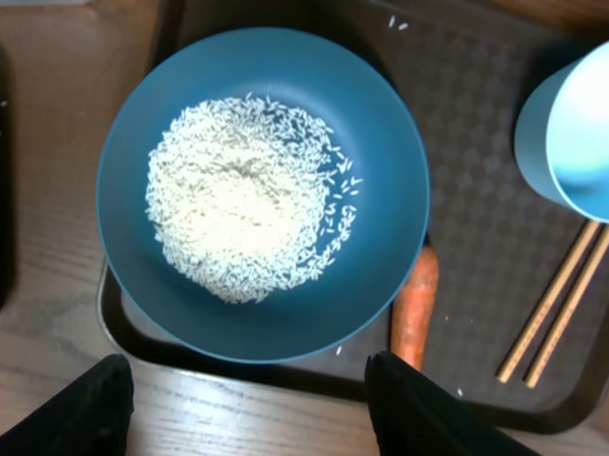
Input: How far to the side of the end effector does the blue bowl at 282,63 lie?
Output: 2.0 cm to the right
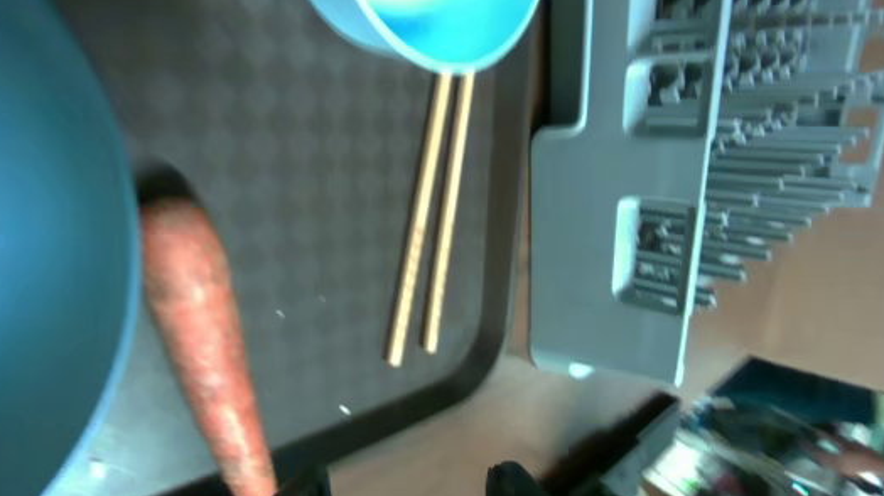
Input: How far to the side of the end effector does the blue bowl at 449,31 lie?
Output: 1.6 cm to the right
